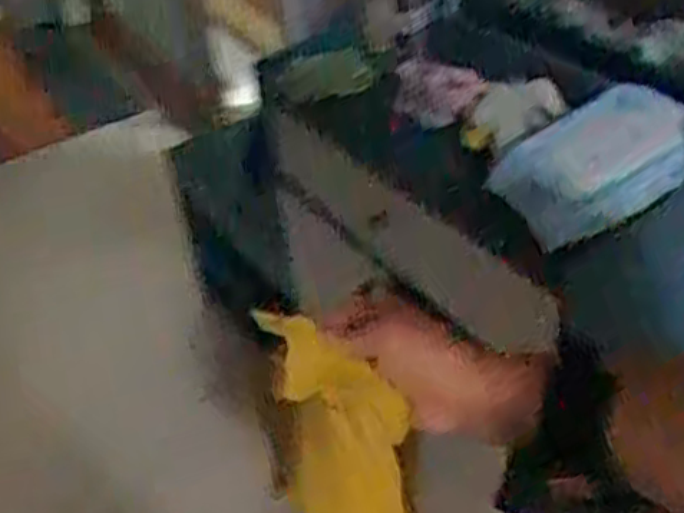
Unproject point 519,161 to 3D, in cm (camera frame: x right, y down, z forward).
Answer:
(17.6, -9.5, 92.6)

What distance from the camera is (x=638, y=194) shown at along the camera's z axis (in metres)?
0.904

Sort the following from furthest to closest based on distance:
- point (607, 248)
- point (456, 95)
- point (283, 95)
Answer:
point (283, 95), point (456, 95), point (607, 248)

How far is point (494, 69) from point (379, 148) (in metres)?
0.176

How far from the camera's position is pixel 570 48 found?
117.3 centimetres

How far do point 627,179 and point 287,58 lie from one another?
0.557 metres

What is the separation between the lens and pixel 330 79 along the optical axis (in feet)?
4.318

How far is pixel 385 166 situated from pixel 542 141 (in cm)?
29.6

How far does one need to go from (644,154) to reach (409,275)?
0.396 m

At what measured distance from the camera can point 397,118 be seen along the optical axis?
119.7 cm

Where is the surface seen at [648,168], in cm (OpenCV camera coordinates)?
(29.7, -8.5, 91.1)

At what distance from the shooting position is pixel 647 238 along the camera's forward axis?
3.019ft

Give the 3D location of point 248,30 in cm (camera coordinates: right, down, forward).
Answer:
(-13.4, -32.4, 131.9)

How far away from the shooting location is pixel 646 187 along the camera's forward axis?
2.972 feet

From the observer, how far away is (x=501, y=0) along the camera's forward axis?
125.0 centimetres

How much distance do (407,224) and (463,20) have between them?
0.280 metres

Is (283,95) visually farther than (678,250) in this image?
Yes

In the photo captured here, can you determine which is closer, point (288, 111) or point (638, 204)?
point (638, 204)

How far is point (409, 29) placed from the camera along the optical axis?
1286mm

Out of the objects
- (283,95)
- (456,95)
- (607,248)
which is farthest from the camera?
(283,95)

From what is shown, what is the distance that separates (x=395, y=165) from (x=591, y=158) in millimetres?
332

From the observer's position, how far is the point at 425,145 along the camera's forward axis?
4.015 feet

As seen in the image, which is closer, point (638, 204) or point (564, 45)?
point (638, 204)
